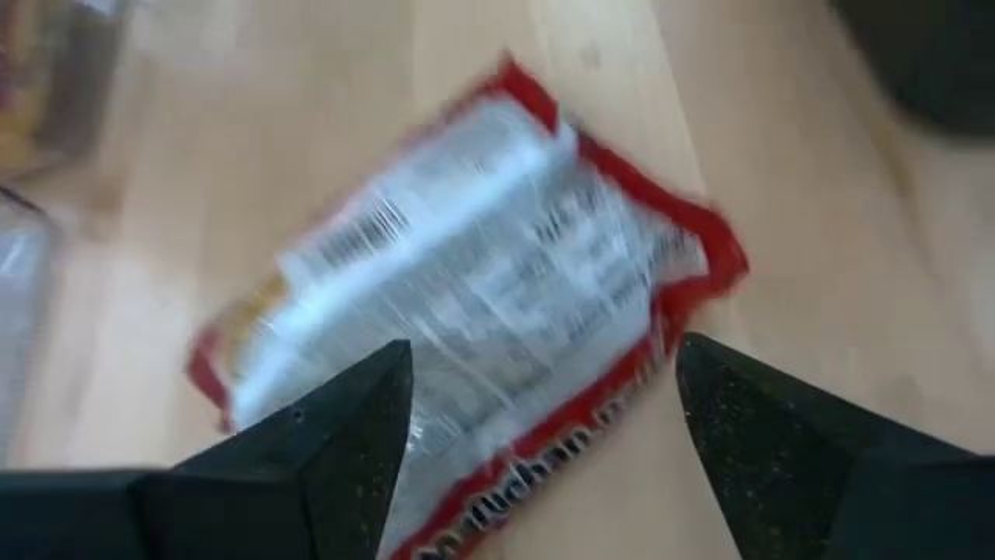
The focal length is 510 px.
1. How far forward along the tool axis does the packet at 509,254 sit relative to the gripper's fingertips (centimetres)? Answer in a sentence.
The axial distance from the jaws to the packet at 509,254 is 2.8 centimetres.
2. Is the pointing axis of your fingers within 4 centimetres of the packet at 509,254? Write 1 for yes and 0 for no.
1
